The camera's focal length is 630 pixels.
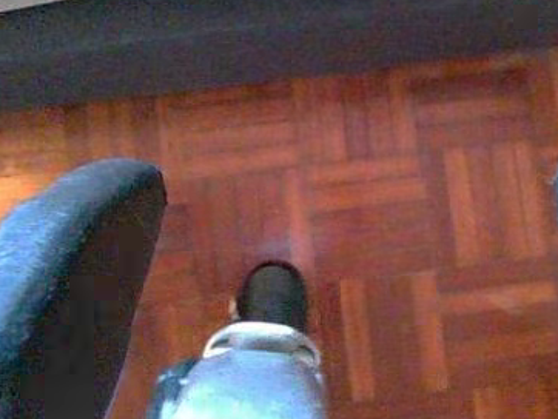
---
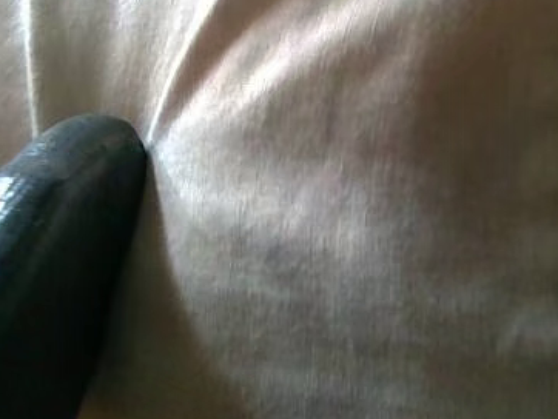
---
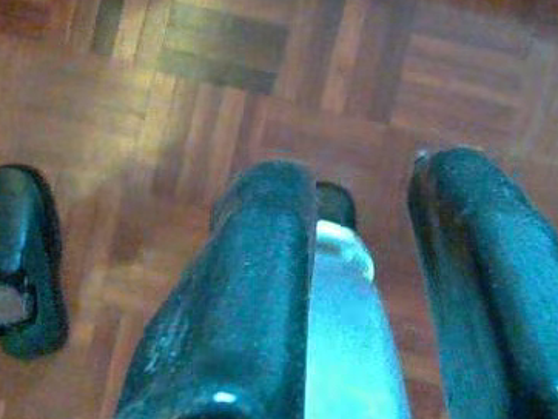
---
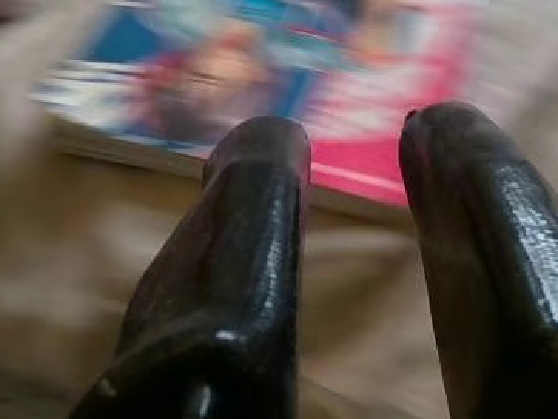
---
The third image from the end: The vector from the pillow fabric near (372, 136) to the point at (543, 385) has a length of 0.035 m.
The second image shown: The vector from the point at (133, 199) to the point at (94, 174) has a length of 0.010 m.
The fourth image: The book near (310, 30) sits 0.248 m from the camera.
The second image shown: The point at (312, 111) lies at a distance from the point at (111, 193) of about 0.030 m.
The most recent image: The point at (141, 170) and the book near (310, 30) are 0.088 m apart.
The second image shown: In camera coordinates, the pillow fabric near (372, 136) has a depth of 0.074 m.
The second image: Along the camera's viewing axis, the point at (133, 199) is 0.092 m out.
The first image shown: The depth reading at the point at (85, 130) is 0.689 m.
